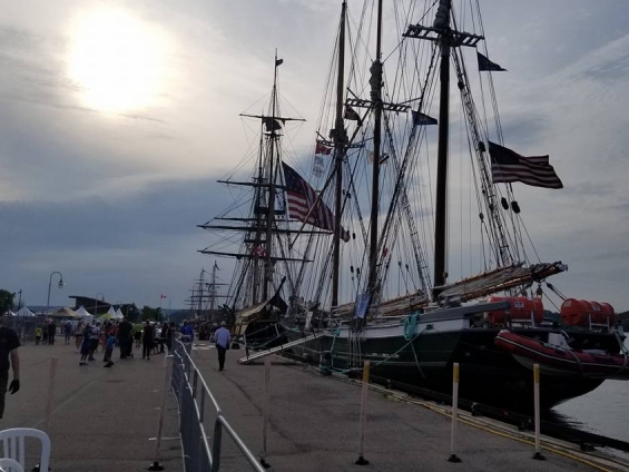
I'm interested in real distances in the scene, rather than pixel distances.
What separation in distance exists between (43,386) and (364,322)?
10.3 meters

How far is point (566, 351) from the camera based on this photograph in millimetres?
14081

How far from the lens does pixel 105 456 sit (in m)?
8.06

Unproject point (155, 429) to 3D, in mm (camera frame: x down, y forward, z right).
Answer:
(3034, 10121, -2499)

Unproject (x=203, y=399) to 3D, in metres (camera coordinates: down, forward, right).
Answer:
(1.60, 6.29, -1.09)

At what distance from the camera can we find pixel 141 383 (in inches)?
674

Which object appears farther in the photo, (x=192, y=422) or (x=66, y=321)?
(x=66, y=321)

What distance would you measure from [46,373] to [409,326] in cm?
1071

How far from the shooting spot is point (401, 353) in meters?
18.9

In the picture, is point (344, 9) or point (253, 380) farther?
point (344, 9)

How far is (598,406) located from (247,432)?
76.2ft

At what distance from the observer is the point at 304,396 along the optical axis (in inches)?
596

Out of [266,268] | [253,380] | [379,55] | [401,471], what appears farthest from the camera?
[266,268]

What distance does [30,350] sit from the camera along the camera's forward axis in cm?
3164

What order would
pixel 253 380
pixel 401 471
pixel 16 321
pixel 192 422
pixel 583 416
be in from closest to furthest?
pixel 192 422 → pixel 401 471 → pixel 253 380 → pixel 583 416 → pixel 16 321

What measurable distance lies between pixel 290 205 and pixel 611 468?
31.1 meters

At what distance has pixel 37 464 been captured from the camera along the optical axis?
7.53 m

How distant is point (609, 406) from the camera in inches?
1119

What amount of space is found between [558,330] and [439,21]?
12.8 metres

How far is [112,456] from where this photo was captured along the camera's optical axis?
8.07 meters

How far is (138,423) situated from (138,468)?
322cm

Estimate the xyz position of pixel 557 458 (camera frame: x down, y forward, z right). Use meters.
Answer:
(3.03, 8.68, 3.31)

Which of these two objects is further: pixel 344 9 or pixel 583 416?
pixel 344 9
